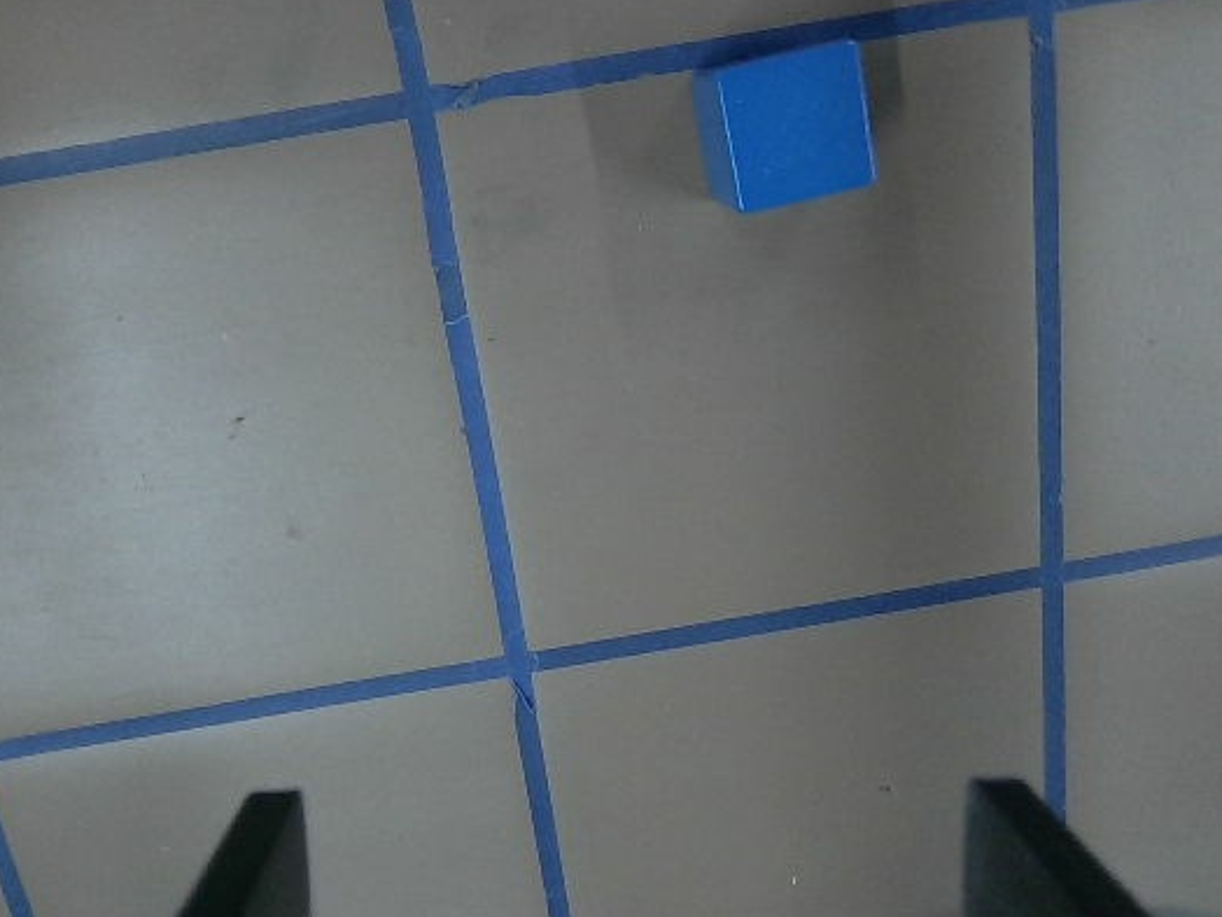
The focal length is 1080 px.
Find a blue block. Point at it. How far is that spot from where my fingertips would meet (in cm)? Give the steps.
Where the fingertips would meet: pixel (627, 808), depth ≈ 16.0 cm
Blue block: pixel (784, 120), depth ≈ 36.9 cm
Ahead = object depth − fingertip depth = 36.9 − 16.0 = 20.9 cm
Right of the fingertips ≈ 6.9 cm
Down from the fingertips ≈ -15.9 cm
Distance = √(ahead² + right² + down²) = √(20.9² + 6.9² + (-15.9)²) = 27.2 cm
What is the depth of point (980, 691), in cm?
49.4
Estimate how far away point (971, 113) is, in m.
0.420
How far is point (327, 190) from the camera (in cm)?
41.5
